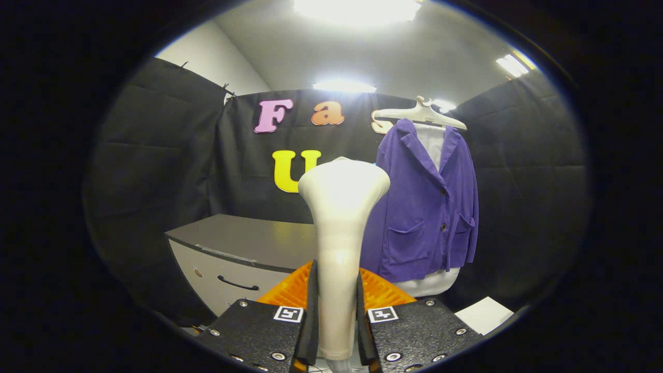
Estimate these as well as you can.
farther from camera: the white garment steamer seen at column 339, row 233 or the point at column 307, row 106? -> point at column 307, row 106
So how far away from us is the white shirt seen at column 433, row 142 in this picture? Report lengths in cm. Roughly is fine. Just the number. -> 49
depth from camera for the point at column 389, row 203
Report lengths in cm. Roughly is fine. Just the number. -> 48
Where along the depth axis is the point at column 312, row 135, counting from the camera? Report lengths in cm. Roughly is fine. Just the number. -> 106
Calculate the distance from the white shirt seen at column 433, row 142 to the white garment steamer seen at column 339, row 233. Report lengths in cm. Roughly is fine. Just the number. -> 54
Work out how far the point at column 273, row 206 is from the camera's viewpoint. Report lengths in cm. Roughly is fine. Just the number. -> 100
